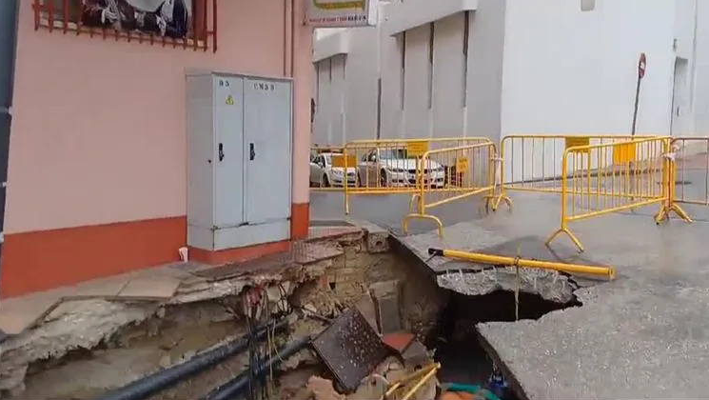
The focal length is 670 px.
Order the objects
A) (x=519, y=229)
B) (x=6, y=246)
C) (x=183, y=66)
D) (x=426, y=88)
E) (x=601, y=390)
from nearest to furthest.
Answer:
(x=601, y=390) → (x=6, y=246) → (x=183, y=66) → (x=519, y=229) → (x=426, y=88)

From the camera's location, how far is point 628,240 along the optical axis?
860 centimetres

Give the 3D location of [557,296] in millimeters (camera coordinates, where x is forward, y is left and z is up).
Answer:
(6755, -2037, -971)

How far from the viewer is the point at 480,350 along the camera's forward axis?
8.64 metres

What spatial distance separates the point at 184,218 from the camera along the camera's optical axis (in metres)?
7.19

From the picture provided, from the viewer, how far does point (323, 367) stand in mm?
6375

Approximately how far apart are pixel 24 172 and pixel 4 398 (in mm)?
2083

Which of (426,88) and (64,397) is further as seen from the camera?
(426,88)

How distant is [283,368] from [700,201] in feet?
28.3

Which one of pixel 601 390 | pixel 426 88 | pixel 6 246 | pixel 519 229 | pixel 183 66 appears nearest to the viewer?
pixel 601 390

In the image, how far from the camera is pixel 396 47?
20626mm

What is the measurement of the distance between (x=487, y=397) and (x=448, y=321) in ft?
18.0

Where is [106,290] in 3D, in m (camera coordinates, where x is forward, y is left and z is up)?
(5.99, 2.22, -0.80)

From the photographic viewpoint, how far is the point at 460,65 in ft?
57.2

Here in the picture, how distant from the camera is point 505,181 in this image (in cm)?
1591

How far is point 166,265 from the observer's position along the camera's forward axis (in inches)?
277

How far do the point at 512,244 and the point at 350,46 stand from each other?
1729cm

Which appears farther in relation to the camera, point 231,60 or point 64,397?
point 231,60

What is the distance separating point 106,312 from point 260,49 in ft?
11.7

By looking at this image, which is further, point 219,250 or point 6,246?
point 219,250

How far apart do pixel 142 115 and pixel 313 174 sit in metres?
11.5

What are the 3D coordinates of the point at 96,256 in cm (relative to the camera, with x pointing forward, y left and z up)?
(642, 246, -54)

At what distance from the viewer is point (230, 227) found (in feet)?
23.5
